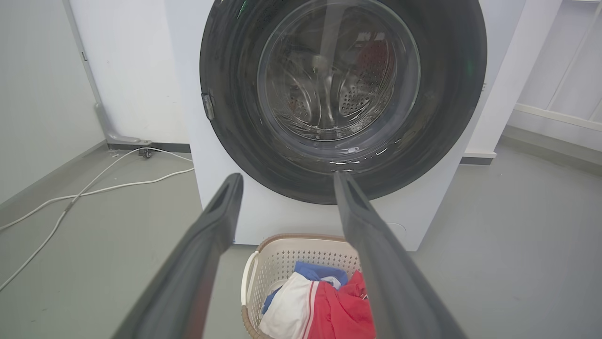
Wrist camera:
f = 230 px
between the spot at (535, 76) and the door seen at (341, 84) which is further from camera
the spot at (535, 76)
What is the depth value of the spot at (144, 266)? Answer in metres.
0.629 m
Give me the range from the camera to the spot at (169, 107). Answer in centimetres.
107.6 cm
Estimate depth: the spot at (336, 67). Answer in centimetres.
45.5 cm
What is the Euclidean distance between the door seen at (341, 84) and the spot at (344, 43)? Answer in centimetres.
8.0 cm
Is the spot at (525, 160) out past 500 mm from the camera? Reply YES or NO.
YES
